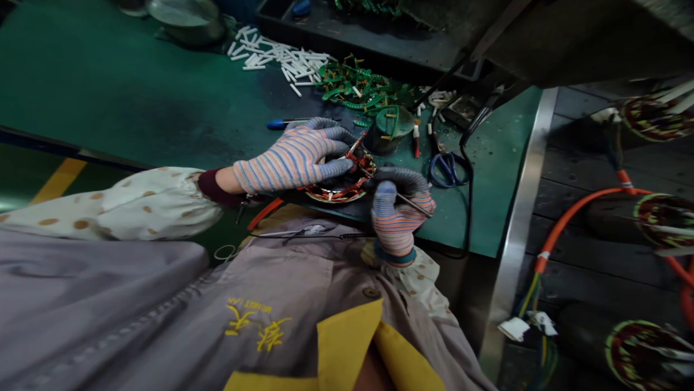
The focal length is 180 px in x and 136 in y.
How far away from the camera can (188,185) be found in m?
0.156

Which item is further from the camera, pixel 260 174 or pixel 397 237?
pixel 397 237

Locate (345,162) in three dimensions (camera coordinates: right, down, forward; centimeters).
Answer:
(-0.2, -5.3, 21.1)

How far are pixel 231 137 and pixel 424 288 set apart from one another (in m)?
0.463

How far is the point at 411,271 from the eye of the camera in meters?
0.276

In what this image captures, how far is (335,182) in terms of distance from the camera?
1.048 feet

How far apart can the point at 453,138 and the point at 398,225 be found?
0.292m

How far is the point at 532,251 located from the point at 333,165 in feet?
1.520

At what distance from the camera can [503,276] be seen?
345mm

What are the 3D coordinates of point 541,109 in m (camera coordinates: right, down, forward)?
(0.417, -0.244, 0.414)

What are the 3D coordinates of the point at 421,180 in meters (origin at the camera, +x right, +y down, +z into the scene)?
(0.079, -0.021, 0.196)

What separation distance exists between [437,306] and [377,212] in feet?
0.841

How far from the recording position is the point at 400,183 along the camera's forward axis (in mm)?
203

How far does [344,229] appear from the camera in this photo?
40.7 centimetres

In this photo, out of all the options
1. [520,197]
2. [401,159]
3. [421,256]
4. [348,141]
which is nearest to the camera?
[348,141]

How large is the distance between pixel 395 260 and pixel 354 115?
1.141ft

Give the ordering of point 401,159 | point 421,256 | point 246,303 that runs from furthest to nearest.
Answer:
point 401,159 > point 421,256 > point 246,303

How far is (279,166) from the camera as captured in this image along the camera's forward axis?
0.558 ft

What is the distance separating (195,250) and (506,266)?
509 mm

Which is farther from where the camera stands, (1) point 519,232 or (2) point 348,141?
(1) point 519,232

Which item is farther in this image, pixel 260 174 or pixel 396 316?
pixel 396 316

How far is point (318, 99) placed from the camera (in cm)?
33.7

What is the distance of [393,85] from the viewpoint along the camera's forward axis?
0.363 m
